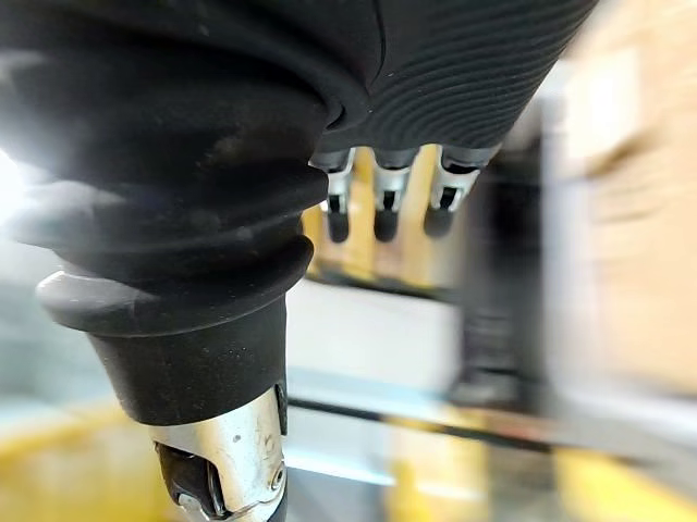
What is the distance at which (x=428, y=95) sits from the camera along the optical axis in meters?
0.076

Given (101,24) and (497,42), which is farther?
(497,42)

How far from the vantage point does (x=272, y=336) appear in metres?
0.080

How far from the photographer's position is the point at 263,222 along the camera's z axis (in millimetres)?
61

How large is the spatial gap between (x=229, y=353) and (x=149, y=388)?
0.019 meters

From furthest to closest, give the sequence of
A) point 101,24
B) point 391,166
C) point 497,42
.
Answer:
point 391,166 > point 497,42 > point 101,24

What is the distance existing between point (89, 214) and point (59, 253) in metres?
0.015

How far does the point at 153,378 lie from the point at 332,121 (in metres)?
0.068

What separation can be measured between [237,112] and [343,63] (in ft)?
0.076

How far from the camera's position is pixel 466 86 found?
7.4cm

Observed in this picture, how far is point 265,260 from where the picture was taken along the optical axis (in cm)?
6.7

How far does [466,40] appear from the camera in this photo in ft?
0.198

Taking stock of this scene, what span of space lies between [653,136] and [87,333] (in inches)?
17.64

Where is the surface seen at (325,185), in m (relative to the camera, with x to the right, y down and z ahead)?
(-0.003, -0.020, 0.073)

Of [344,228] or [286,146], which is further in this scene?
[344,228]

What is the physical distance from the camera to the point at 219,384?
7.6 centimetres

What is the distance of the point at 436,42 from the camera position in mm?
60

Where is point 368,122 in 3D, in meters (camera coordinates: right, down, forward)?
(0.008, -0.040, 0.087)

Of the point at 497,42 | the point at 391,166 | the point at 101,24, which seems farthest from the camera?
the point at 391,166

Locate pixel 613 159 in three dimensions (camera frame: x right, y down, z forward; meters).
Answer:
(0.311, -0.130, 0.373)

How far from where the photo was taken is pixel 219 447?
0.083m

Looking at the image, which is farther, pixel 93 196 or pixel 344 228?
pixel 344 228
